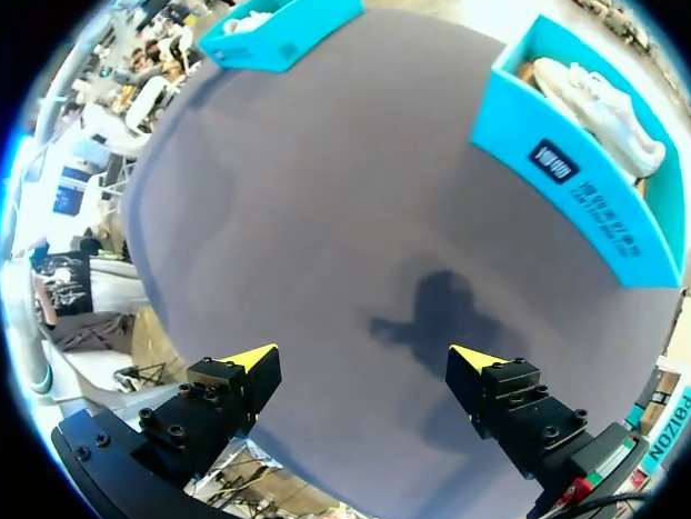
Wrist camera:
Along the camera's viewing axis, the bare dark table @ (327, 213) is 317 millimetres out.
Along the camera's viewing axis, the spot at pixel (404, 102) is 295 millimetres out.
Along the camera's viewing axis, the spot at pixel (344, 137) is 318 millimetres out.
